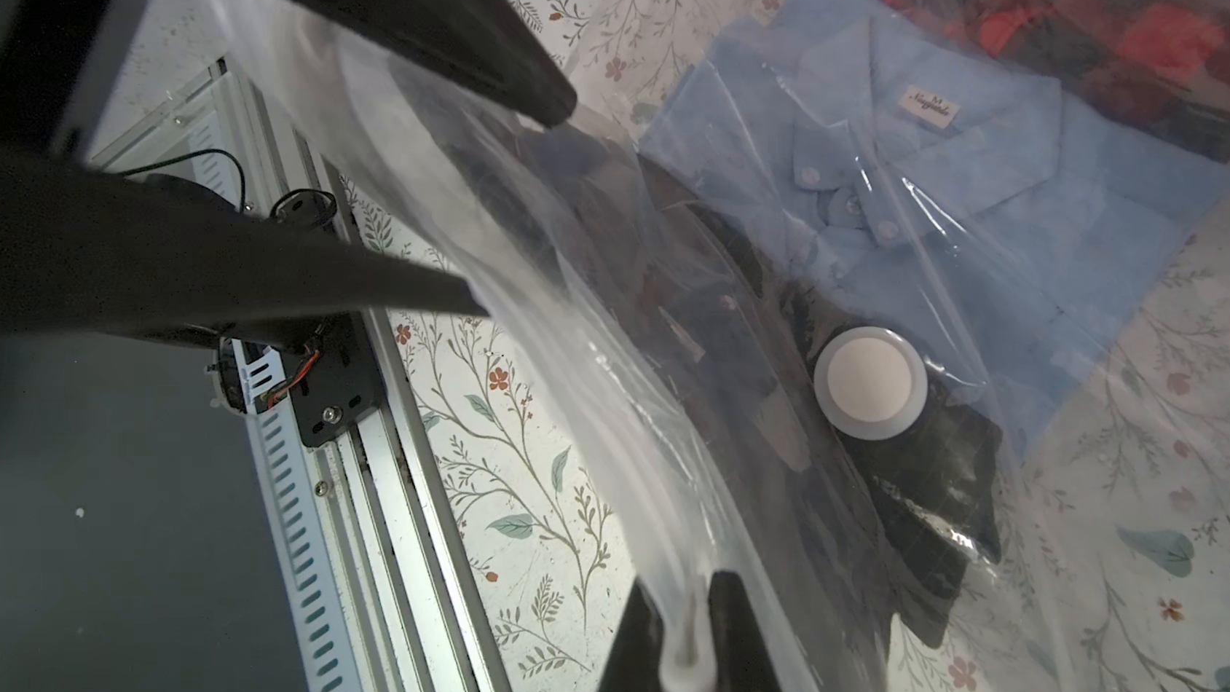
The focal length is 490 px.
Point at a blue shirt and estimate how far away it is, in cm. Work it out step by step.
Position in the image: (992, 229)
Opposite edges: (739, 20), (1130, 315)
Apparent size = √((1130 - 739)² + (315 - 20)²) = 490 px
Real size ≈ 30.4 cm
Depth = focal length × real size / apparent size = 490 × 30.4 / 490 = 30.4 cm
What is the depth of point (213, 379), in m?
0.414
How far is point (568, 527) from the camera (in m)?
0.319
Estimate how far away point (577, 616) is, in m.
0.307
